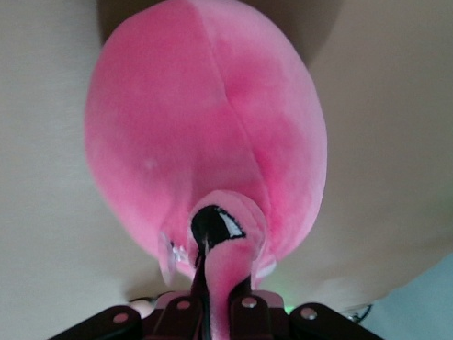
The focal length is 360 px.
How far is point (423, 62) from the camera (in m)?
0.315
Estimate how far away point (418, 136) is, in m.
0.411
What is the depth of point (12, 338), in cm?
59.6
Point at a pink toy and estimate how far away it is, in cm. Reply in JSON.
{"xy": [204, 118], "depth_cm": 15.1}
